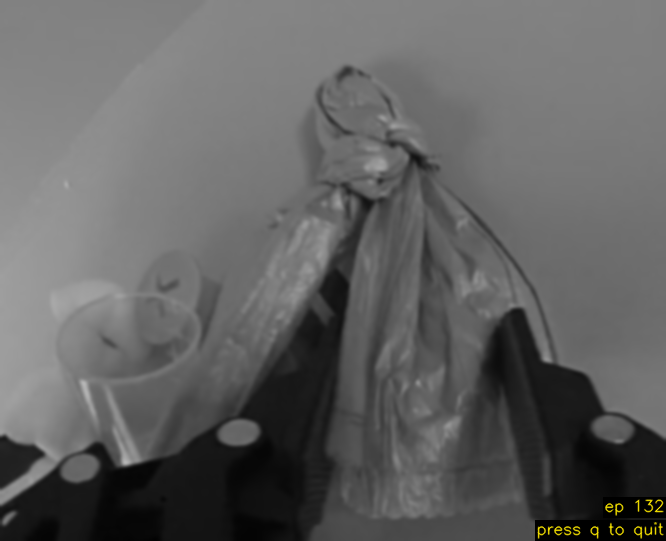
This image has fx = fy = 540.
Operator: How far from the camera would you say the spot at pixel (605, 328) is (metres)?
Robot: 0.121 metres
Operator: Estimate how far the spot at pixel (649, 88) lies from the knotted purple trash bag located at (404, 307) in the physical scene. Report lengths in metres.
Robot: 0.098 metres
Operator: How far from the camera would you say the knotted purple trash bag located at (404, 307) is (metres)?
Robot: 0.121 metres
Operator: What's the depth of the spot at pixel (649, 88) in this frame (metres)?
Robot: 0.131 metres
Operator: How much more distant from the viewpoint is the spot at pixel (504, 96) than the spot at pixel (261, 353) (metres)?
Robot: 0.030 metres
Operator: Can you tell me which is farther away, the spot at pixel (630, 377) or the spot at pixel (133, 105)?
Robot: The spot at pixel (133, 105)
